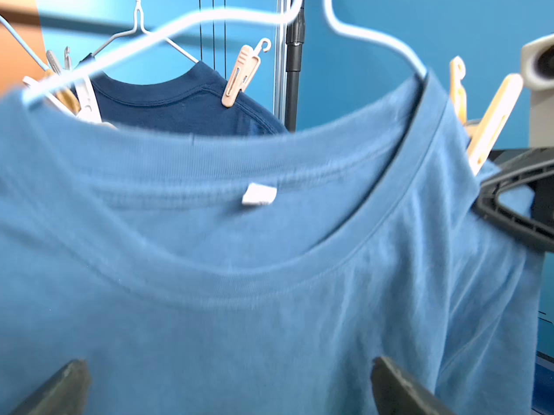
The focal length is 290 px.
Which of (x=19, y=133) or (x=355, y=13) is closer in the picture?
(x=19, y=133)

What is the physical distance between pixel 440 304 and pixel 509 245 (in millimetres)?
82

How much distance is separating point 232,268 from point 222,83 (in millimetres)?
283

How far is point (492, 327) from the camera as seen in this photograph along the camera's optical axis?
22.3cm

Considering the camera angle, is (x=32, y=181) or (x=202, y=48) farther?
(x=202, y=48)

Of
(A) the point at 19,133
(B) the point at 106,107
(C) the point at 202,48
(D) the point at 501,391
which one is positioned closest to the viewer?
(A) the point at 19,133

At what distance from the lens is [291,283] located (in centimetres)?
14.0

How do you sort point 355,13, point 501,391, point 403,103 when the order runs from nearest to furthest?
point 403,103, point 501,391, point 355,13

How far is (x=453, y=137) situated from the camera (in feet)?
0.59

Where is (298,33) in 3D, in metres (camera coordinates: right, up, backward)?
(0.033, 0.277, -0.512)

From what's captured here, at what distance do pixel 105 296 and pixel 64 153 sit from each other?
0.05 metres

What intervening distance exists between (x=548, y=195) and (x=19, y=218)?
0.968 ft

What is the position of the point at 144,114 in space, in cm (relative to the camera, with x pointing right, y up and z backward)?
(-16.9, 11.1, -35.2)

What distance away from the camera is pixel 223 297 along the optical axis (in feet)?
0.39

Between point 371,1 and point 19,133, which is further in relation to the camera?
point 371,1

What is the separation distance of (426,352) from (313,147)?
12.3 centimetres

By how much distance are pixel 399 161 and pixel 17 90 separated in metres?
0.17

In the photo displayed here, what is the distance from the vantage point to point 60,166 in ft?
0.29

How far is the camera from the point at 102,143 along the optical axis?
0.10 metres

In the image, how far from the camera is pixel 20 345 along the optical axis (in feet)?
0.28

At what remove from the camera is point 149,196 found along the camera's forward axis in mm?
110

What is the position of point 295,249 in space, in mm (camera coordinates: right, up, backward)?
(8, -19, -146)

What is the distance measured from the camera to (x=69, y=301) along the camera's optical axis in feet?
0.31
